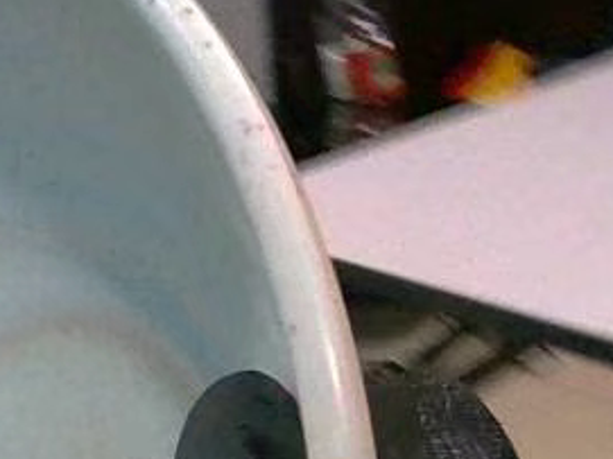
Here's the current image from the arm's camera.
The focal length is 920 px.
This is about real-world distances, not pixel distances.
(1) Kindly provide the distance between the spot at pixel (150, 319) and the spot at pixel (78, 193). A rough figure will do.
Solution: My estimate is 19 mm.
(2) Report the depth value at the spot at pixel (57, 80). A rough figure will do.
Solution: It's roughly 110 mm from the lens.
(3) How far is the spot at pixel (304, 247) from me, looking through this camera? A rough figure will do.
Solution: Maybe 70 mm.
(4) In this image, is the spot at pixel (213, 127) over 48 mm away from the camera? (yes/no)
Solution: Yes
